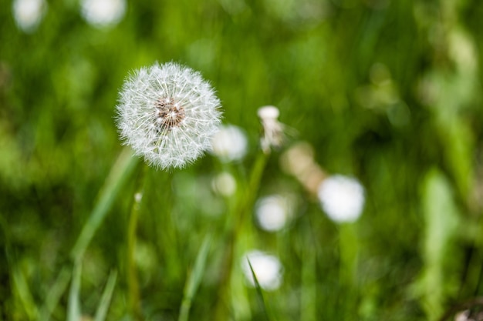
which of the green stem at (132, 259) and pixel (232, 135) does the camera see from farther away
A: the green stem at (132, 259)
B: pixel (232, 135)
B
how much behind pixel (155, 110) is pixel (48, 229)
A: 0.18 meters
B: 0.09 meters
C: 0.05 meters
D: 0.33 meters
A
How far from the camera would you say the white dandelion puff at (167, 115) is?
A: 0.38 meters
B: 0.98 meters
C: 0.61 meters
A
How far away from the viewer does pixel (395, 255) sit?
A: 0.58 meters
B: 0.31 meters
A
